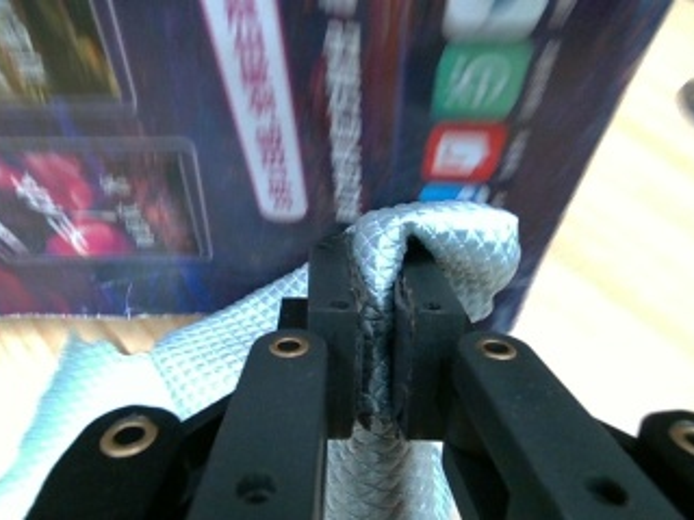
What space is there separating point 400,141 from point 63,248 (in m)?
0.09

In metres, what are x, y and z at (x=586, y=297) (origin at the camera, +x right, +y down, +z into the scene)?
(0.092, 0.015, 0.186)

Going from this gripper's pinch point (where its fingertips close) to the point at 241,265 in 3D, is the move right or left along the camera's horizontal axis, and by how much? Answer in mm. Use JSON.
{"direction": "left", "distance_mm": 31}

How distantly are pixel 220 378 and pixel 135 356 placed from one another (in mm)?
46

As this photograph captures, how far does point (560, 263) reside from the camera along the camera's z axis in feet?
0.63

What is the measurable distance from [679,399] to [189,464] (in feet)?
0.58

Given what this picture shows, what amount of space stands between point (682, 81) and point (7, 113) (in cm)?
30.6

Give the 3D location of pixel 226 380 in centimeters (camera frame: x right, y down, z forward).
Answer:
(-3.2, 3.2, 12.2)

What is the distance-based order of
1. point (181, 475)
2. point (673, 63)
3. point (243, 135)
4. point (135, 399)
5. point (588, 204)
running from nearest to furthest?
point (181, 475), point (243, 135), point (135, 399), point (588, 204), point (673, 63)

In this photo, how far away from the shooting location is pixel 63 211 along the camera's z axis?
4.44 inches

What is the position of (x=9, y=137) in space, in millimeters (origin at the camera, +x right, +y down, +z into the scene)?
(-72, -26, 97)

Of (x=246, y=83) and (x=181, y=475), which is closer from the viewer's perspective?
(x=181, y=475)

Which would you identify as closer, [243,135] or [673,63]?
[243,135]

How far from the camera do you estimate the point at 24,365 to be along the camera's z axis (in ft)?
0.48

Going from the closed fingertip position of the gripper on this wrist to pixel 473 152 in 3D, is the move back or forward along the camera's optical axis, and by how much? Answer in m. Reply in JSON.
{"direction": "back", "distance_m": 0.023}

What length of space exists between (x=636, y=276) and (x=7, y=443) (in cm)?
22.9

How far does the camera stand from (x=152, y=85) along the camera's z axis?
0.09 m

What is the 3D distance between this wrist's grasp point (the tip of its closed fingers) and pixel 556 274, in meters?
0.11

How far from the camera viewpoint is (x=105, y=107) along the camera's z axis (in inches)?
3.66

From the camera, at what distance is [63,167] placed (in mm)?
103

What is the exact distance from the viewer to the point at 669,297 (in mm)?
190

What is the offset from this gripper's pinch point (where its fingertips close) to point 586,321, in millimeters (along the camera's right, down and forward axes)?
(86, 17, 68)

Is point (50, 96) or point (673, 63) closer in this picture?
point (50, 96)

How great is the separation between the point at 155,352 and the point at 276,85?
0.10 meters

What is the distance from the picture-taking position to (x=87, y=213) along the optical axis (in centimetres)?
11.3

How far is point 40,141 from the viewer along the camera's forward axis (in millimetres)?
98

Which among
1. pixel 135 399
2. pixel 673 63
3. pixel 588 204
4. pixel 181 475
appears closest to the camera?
pixel 181 475
